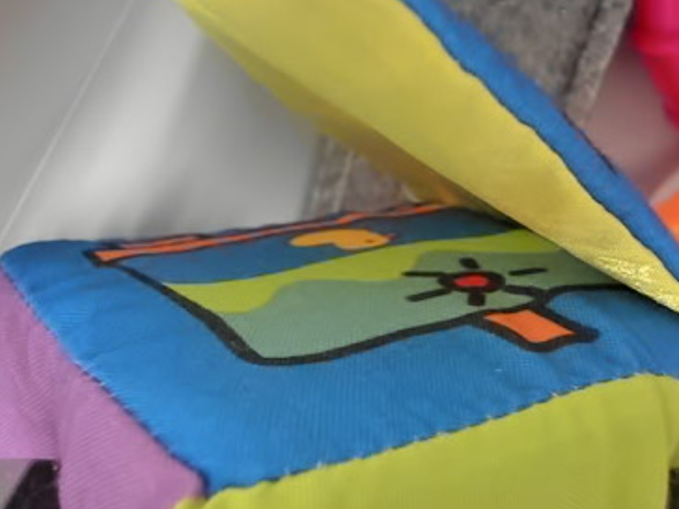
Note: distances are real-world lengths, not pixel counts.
Pixel (x=635, y=36) lies at a distance from pixel (x=114, y=185) of about 0.12 m.
The z-distance from the camera to pixel (x=635, y=36) is 0.20 m.
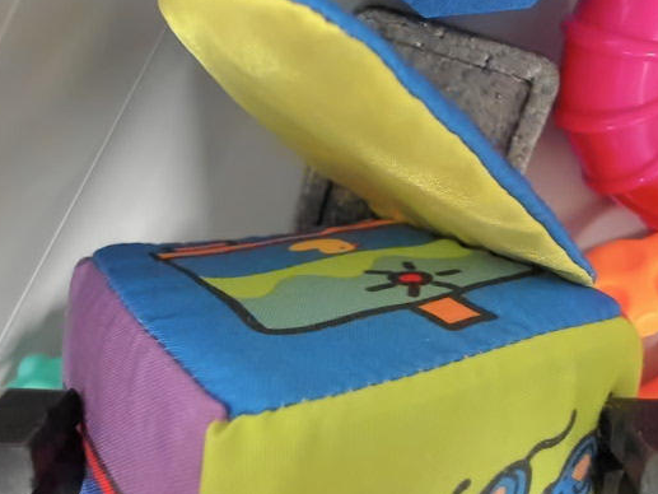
Pixel (x=465, y=102) lies at a distance from pixel (x=115, y=124) of about 0.09 m.
The z-distance from the camera to pixel (x=456, y=484) is 0.09 m.
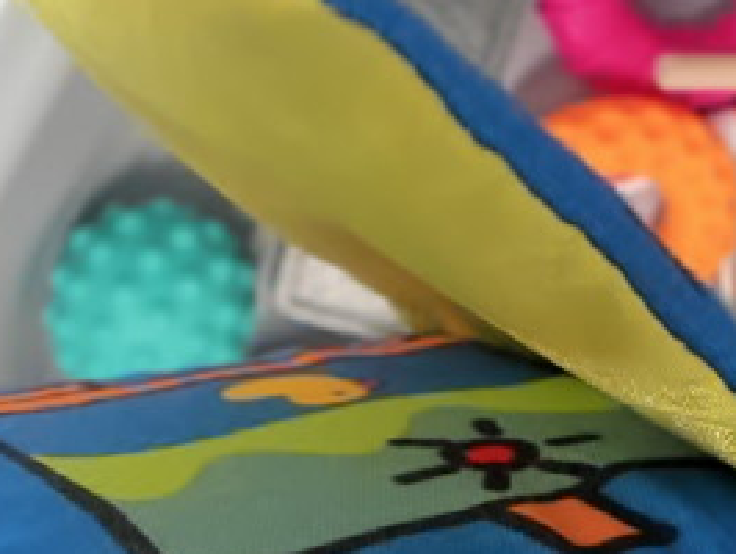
Pixel (x=1, y=167) lies at a distance from pixel (x=225, y=211) of about 0.12 m.
The z-distance from the camera to pixel (x=45, y=103) is 0.36 m.
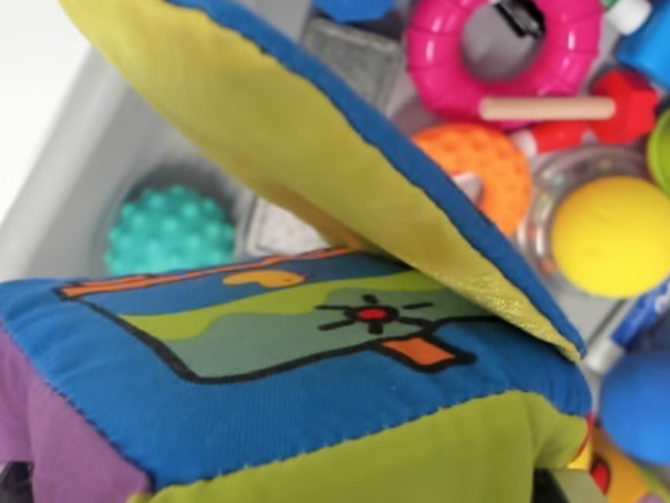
Pixel (x=183, y=257) lies at a distance from pixel (x=212, y=202) of about 0.04 m.
The z-distance from the camera to pixel (x=212, y=202) is 0.40 m.
